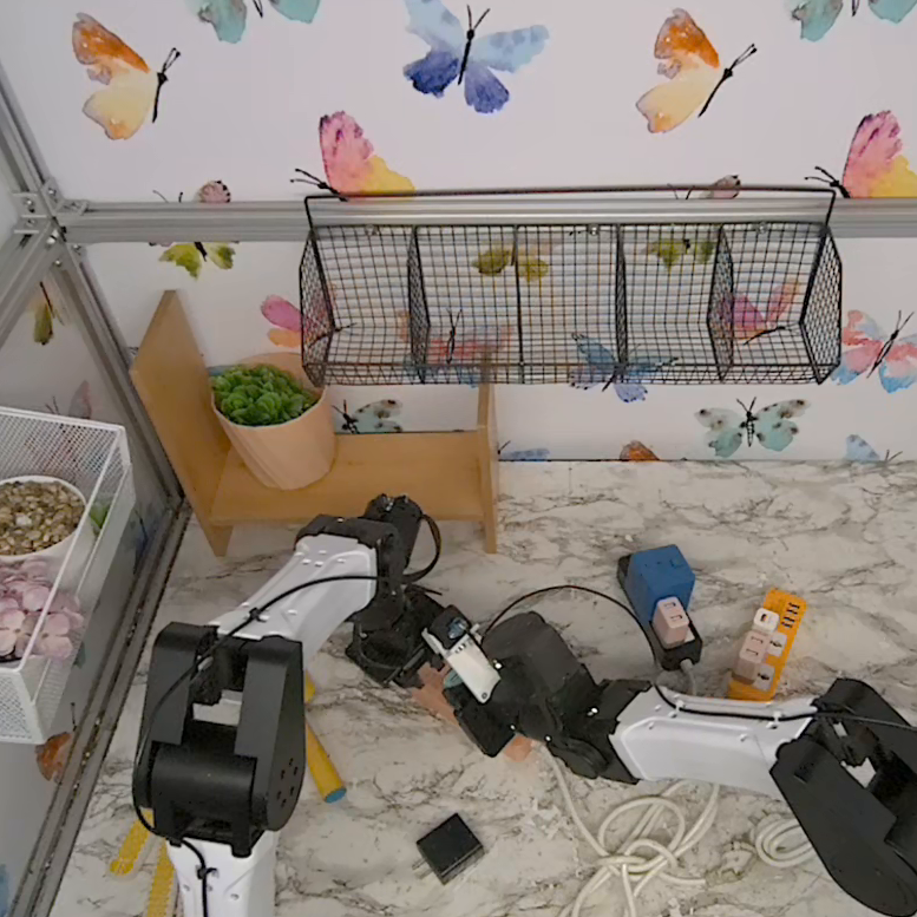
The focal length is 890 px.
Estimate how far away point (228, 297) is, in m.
1.045
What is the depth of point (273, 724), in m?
0.553
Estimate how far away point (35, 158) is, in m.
0.906
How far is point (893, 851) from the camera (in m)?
0.543
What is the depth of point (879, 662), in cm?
104.6
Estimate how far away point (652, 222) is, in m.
0.938
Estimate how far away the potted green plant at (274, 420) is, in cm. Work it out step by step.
Opposite edges: (214, 420), (334, 420)
Real size ~ 13.9 cm
Size in the image = 334 - 214 = 120 px
Depth = focal length * real size / size in the image = 890 * 13.9 / 120 = 103.1 cm
